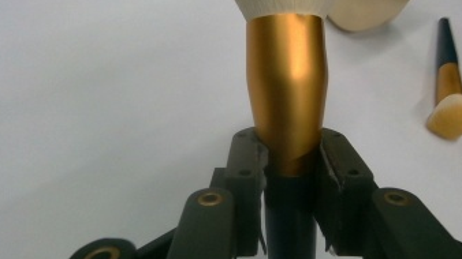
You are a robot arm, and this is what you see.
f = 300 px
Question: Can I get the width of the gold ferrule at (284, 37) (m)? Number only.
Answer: 0.019

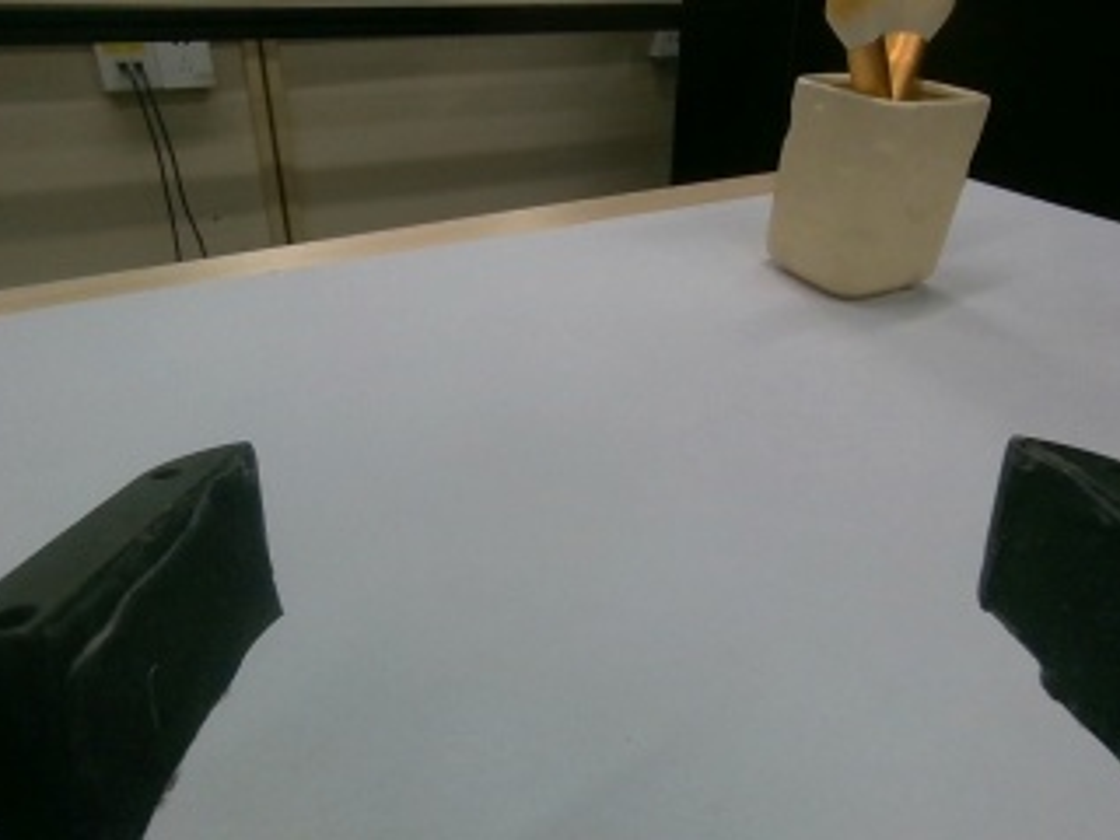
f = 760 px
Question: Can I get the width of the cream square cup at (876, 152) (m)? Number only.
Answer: 0.094

